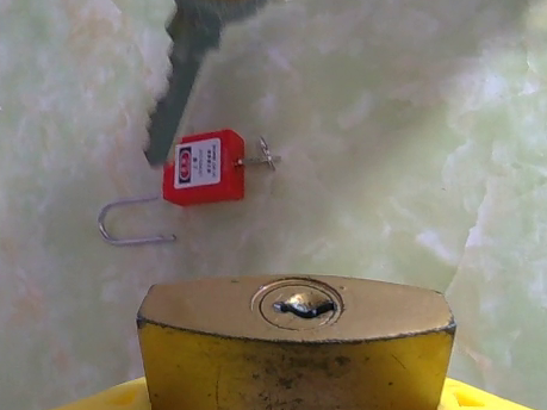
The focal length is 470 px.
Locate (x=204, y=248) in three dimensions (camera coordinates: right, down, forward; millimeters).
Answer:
(-42, 27, 287)

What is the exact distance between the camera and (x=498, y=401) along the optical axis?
77 millimetres

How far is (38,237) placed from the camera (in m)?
0.333

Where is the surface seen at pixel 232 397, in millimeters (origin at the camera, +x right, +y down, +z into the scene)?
(-6, 28, 67)

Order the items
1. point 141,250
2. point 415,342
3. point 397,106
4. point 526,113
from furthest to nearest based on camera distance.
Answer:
point 141,250
point 397,106
point 526,113
point 415,342

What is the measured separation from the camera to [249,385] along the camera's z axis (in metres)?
0.066

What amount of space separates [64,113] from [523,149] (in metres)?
0.307

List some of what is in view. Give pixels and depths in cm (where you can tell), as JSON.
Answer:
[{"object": "key", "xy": [182, 79]}, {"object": "brass padlock", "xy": [296, 389], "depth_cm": 6.5}]

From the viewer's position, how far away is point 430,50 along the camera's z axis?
0.267m

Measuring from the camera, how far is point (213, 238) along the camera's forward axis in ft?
0.940

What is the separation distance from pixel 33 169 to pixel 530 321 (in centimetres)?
33.7

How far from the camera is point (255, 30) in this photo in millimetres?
311

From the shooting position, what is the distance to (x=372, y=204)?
25.8 cm

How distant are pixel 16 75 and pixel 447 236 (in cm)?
34.5

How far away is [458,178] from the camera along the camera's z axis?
0.807 feet

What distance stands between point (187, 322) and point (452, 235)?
0.662 feet

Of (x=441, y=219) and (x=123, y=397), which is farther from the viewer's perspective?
(x=441, y=219)

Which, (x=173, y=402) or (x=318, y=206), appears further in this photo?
(x=318, y=206)
